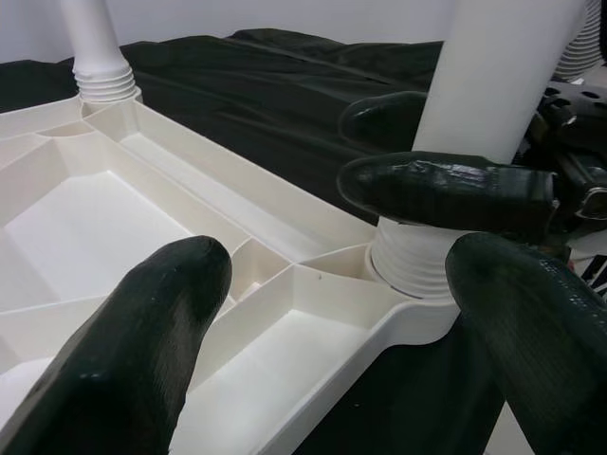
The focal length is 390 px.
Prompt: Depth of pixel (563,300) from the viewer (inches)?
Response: 2.6 in.

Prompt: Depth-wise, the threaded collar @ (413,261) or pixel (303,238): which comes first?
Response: The threaded collar @ (413,261).

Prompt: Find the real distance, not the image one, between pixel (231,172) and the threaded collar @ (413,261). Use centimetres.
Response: 15.9 cm.

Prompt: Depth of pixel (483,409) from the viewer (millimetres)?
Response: 173 mm.

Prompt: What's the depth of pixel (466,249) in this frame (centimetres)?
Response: 9.3 cm.

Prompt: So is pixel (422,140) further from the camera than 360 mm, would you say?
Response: No.

